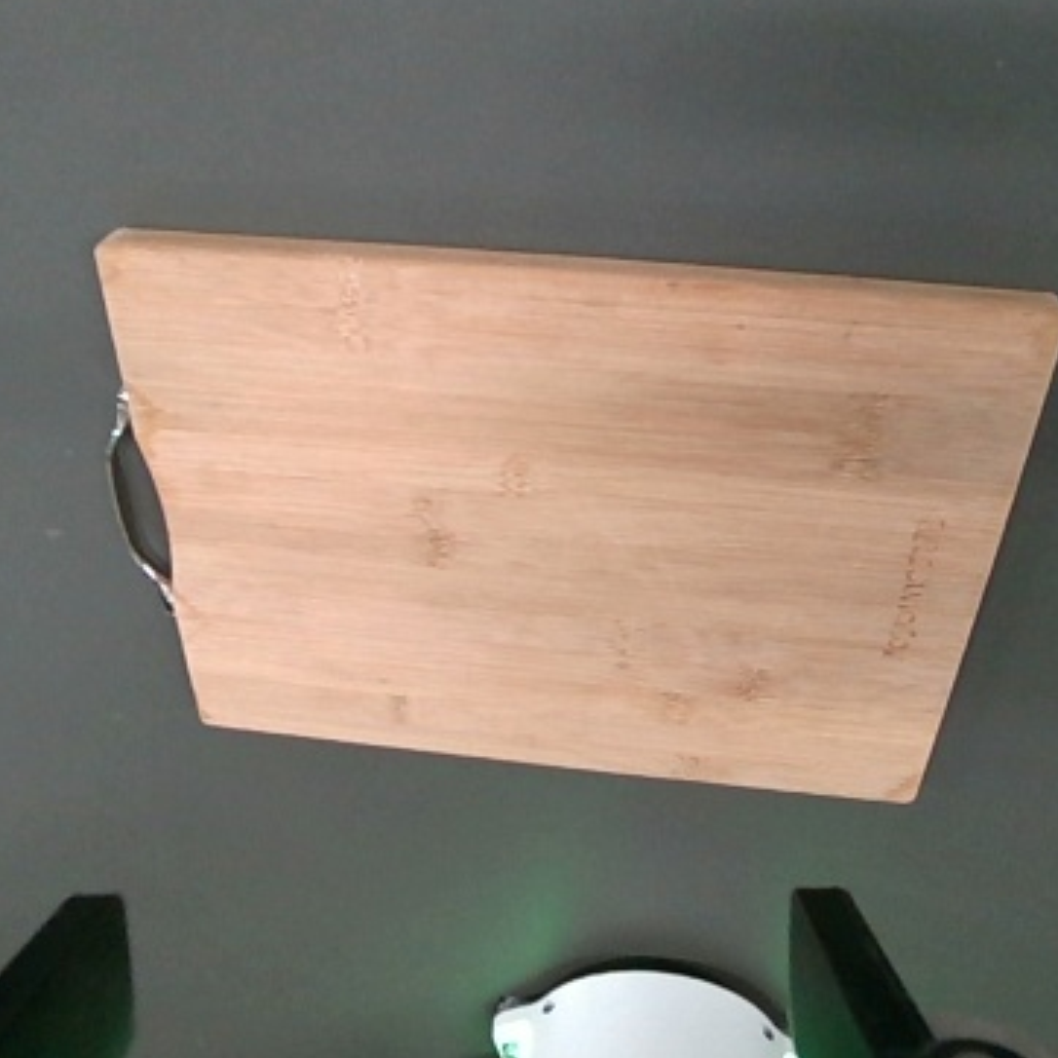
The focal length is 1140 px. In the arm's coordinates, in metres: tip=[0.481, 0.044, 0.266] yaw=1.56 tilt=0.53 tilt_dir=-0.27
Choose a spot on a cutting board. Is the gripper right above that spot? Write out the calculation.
Cutting board: pixel (585, 507)
Where the gripper would land: (614, 283)
Gap right in the image ≈ -0.009 m
Gap up in the image ≈ -0.090 m
Image right, in the arm's axes = (cos(yaw), sin(yaw)) = (cos(1.56), sin(1.56)) = (0.011, 1.000)
Image up, in the arm's axes = (-sin(yaw), cos(yaw)) = (-1.000, 0.011)
Move = gap right × image right + gap up × image up = -0.009 × (0.011, 1.000) + (-0.090) × (-1.000, 0.011) = (0.090, -0.010) m
Target = tip + move = (0.481, 0.044) + (0.090, -0.010) = (0.571, 0.034) m
Length of the move = √(0.090² + (-0.010)²) = 0.091 m
Lined up (within 0.02 m)? 0.091 ≥ 0.02, so no
